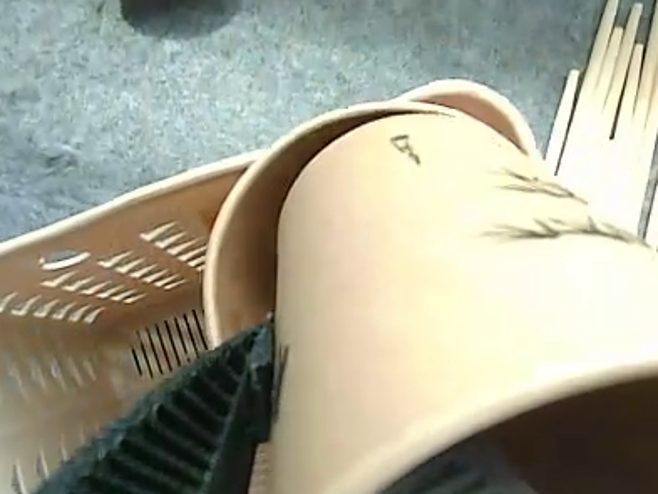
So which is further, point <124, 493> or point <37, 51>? Point <37, 51>.
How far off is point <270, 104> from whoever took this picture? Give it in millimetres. 325 millimeters.
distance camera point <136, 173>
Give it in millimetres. 323 millimeters.
